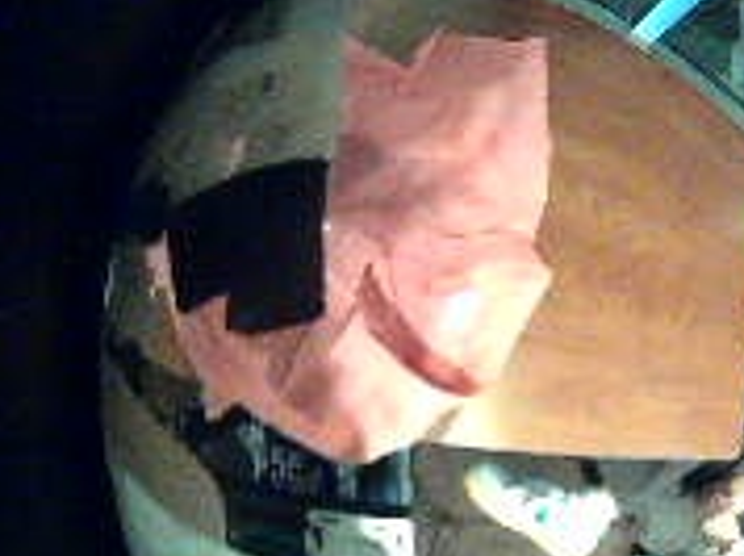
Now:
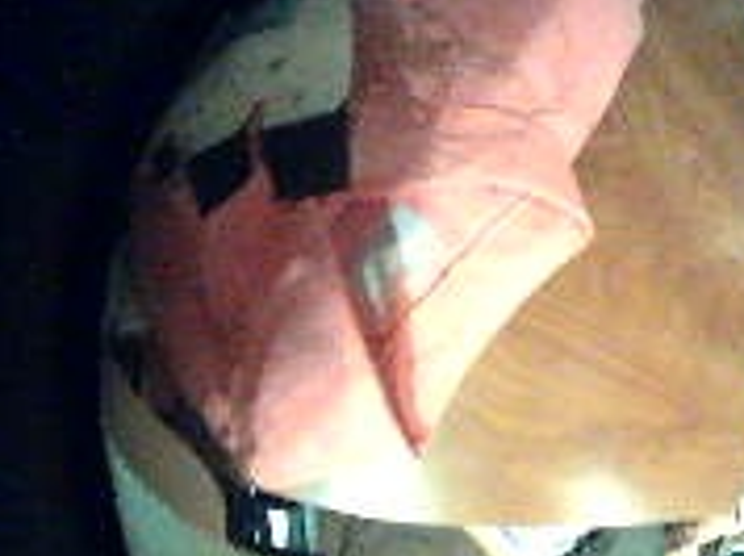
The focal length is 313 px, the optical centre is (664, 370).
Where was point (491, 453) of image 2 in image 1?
[502, 404]
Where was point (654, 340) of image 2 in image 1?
[597, 326]
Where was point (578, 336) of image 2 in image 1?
[541, 332]
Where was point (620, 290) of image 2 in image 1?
[562, 300]
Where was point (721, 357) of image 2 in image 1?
[666, 328]
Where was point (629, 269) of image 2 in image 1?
[565, 287]
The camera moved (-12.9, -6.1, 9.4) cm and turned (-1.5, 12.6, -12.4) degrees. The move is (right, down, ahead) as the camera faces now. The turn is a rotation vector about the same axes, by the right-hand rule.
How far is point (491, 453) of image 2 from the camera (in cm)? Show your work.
In image 1: (502, 404)
Lens distortion: too large to triangulate
Depth: about 15.6 cm
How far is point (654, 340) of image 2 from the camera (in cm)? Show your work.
In image 1: (597, 326)
Lens distortion: small
With the camera's turn undone = (597, 326) rotated by (1.5, -12.6, 12.4) degrees = (533, 292)
Disparity in x = 533 - 654 = -121 px
Pixels from centre = 533 - 664 = -131 px
Depth = (focal length * move right - pixels from centre * move ahead) / disparity = (313 * (-12.9) - (-131) * 9.4) / (-121) = (-4037.7 - (-1231.4)) / (-121) = -2806.3 / (-121) = 23.2 cm
